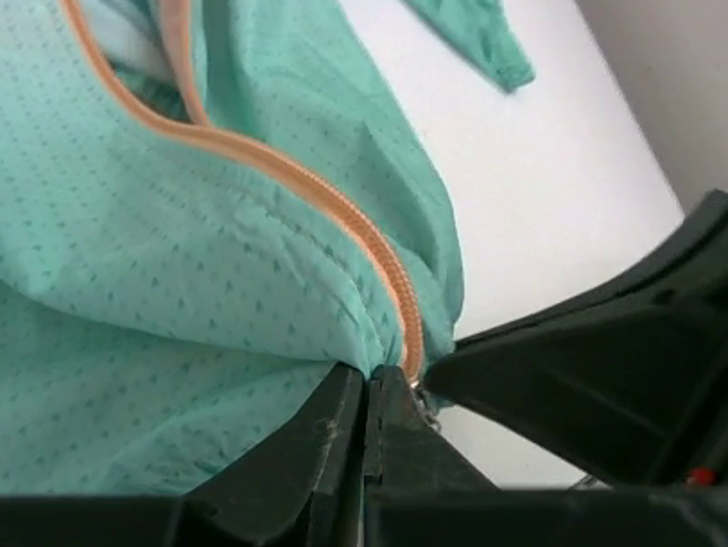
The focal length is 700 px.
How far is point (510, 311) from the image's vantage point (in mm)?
434

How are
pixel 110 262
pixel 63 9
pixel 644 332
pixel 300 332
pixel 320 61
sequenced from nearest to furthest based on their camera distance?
pixel 300 332 < pixel 110 262 < pixel 644 332 < pixel 63 9 < pixel 320 61

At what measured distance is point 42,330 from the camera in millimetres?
205

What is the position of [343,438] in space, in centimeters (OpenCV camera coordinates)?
(-0.3, 2.4, 10.0)

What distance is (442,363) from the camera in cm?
22.6

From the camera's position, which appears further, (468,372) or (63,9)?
(63,9)

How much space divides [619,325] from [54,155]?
0.19 metres

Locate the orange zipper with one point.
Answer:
(264, 167)

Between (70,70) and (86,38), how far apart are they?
0.076 feet

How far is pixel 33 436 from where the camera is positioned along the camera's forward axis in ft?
0.61

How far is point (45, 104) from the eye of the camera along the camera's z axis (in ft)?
0.81

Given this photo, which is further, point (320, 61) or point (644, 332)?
point (320, 61)

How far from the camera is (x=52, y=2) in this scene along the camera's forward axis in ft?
0.93

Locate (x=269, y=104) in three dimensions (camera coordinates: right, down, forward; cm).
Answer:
(-3.9, -7.0, 29.7)

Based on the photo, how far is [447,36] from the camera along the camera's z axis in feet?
1.69

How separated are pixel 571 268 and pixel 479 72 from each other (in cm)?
16.1

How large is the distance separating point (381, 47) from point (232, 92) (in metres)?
0.19

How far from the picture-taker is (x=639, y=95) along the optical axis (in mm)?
749
